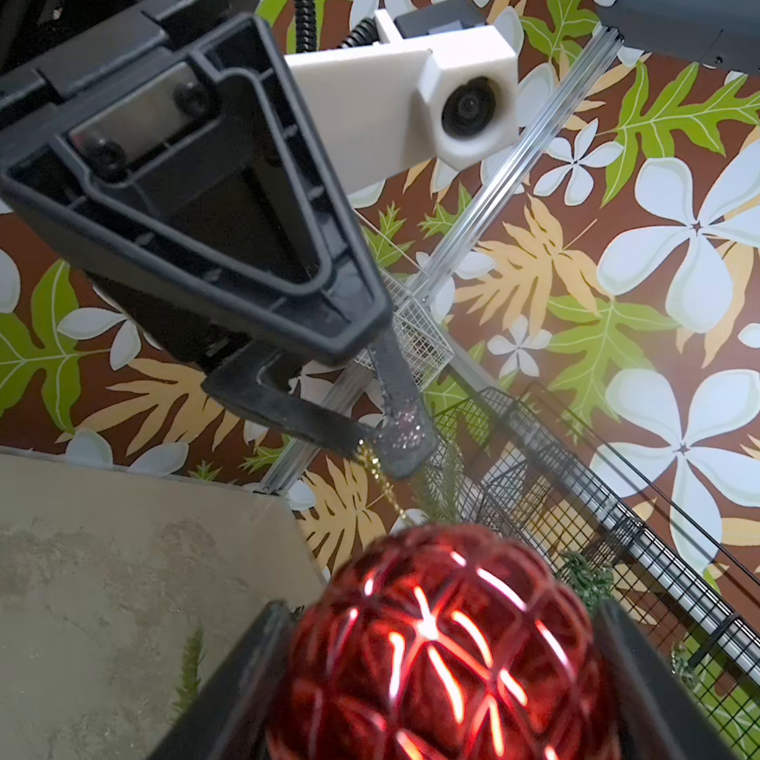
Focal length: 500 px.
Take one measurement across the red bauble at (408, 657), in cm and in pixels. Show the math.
Physical size ≈ 4.5 cm
Edges: (290, 657), (599, 657)
Size in the image = 599 − 290 = 309 px
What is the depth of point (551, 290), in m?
0.749
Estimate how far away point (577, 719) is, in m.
0.066
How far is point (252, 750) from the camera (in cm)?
6.3
